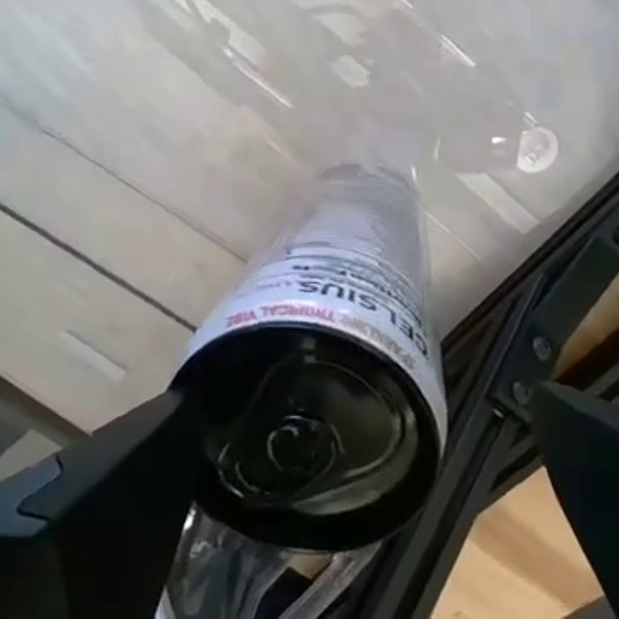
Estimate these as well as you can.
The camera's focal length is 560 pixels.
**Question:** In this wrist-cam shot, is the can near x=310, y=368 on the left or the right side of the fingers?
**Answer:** Left, that's it.

